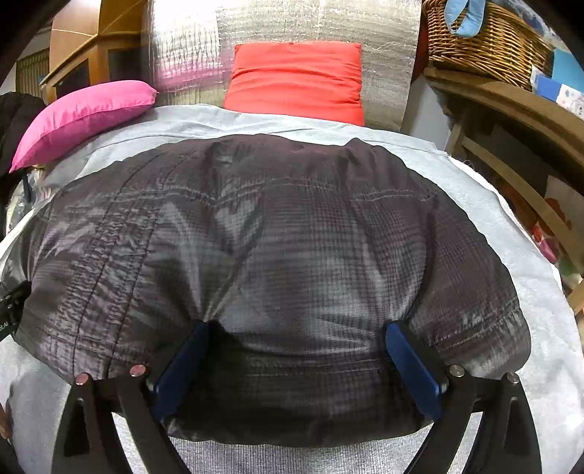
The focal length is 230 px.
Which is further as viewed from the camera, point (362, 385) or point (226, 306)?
point (226, 306)

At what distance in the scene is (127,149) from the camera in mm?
297

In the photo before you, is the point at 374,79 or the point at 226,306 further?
the point at 374,79

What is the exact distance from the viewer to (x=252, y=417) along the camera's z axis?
7.1 cm

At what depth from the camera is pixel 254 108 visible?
0.474 m

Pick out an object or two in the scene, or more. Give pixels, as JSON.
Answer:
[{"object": "wooden shelf", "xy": [515, 103]}, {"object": "wicker basket", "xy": [489, 43]}]

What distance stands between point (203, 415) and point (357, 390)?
0.219 ft

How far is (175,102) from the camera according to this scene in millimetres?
697

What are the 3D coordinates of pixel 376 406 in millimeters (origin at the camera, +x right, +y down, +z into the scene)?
(36, 71, 73)

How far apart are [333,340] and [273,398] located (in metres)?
0.037

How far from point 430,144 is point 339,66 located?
326 millimetres

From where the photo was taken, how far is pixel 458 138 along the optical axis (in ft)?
2.033

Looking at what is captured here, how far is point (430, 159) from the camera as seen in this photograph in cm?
31.3

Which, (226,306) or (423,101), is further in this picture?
(423,101)

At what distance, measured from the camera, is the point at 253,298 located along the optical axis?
102 millimetres

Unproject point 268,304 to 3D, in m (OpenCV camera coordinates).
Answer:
(-0.011, 0.031, 0.100)

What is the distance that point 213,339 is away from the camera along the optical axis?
0.095 metres

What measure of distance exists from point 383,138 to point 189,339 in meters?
0.410
